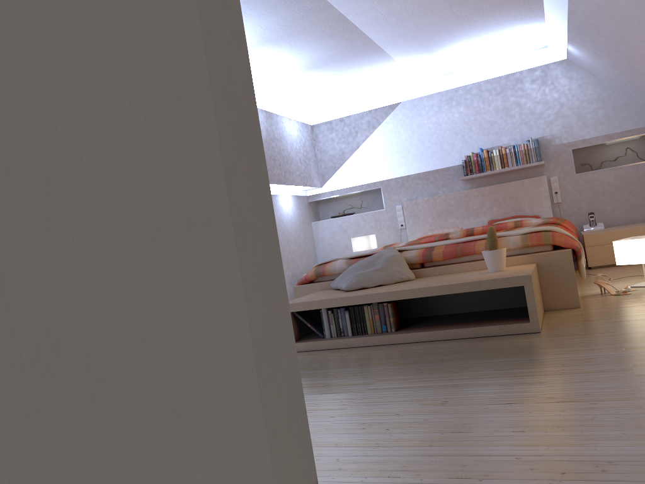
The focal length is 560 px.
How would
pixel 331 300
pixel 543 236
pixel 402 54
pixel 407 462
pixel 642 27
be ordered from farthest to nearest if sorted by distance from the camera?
pixel 402 54 → pixel 642 27 → pixel 543 236 → pixel 331 300 → pixel 407 462

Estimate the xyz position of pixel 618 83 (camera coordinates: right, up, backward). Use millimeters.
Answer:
(2998, 1602, -5650)

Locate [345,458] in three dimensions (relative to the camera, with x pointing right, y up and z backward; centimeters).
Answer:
(7, -64, -164)

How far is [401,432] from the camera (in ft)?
5.85

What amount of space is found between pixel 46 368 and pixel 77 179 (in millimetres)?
543

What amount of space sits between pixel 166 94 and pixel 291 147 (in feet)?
17.6

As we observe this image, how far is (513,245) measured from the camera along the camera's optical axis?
11.9 feet

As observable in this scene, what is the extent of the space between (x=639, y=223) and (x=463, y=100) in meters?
2.31

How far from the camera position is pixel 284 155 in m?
6.45

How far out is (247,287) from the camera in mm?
1322

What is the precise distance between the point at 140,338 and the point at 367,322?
207cm

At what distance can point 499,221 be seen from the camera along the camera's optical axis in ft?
20.5

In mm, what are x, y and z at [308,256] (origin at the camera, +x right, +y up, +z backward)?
(-174, -190, -7159)

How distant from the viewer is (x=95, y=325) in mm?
1488

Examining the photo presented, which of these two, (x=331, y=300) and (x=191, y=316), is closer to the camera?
(x=191, y=316)

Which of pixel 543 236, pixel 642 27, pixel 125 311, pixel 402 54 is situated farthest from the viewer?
pixel 402 54

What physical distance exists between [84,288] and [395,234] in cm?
568

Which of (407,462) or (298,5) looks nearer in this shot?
(407,462)

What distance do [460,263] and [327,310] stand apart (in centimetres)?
100

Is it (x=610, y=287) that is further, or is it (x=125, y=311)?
(x=610, y=287)

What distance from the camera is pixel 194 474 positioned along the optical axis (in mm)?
1388

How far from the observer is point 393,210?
695 cm

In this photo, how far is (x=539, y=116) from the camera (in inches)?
245
